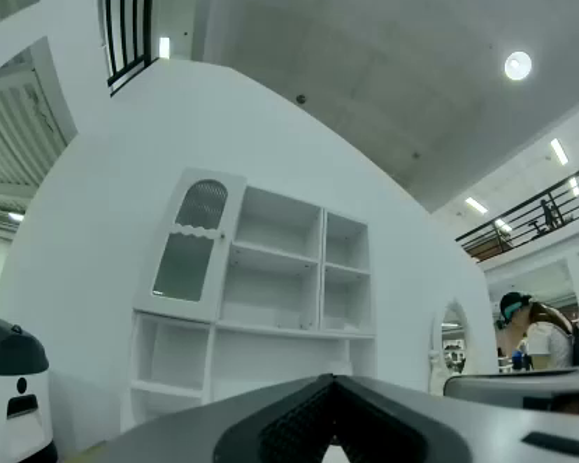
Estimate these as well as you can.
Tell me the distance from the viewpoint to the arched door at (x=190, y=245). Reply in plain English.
Estimated at 801 mm.
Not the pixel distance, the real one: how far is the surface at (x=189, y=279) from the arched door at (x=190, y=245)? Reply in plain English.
Straight line: 132 mm.
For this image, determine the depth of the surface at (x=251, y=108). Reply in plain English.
The camera is 1750 mm from the surface at (x=251, y=108).
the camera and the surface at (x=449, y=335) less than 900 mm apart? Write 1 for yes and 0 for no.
0
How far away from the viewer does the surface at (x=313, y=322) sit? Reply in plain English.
The depth is 801 mm.
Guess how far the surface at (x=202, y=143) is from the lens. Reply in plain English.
Somewhere near 1389 mm.
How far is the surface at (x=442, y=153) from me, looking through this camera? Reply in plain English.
Around 3699 mm.
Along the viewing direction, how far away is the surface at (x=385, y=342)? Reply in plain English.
Maybe 1045 mm.
